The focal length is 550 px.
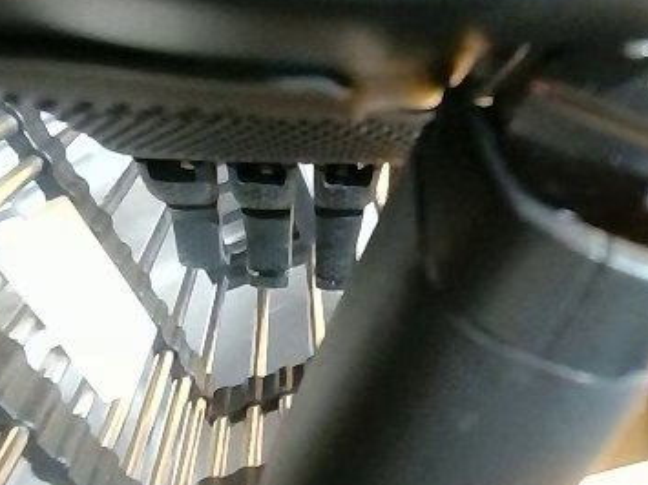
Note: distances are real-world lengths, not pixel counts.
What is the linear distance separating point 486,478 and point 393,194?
0.105 feet

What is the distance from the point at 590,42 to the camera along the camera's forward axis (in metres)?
0.054

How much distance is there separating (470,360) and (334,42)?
34mm

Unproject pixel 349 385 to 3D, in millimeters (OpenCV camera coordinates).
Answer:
(3, 15, 59)

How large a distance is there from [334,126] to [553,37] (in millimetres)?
31

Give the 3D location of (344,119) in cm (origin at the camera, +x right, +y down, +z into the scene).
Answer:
(0.3, -1.6, 7.5)

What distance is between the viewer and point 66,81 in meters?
0.066

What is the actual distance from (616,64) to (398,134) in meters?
0.032

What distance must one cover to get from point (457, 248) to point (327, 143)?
38 mm

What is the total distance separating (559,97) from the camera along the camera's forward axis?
5.3cm

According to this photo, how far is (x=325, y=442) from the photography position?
0.060 meters

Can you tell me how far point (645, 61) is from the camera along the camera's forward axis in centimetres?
5.2

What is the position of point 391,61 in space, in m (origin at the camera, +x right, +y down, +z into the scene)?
(0.007, -0.018, 0.062)

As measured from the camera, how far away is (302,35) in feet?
0.191

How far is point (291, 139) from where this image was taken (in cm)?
8.3

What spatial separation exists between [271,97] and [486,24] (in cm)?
2.5

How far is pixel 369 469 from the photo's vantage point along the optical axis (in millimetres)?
57

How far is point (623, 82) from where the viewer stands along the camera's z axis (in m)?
0.053
